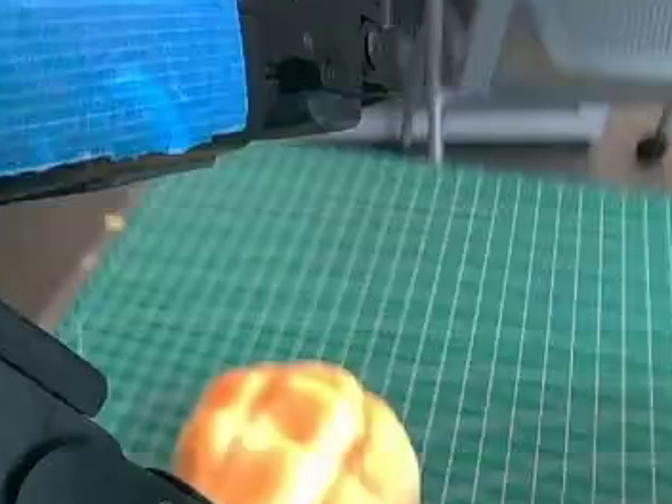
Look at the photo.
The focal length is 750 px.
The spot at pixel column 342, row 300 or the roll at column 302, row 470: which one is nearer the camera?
the roll at column 302, row 470

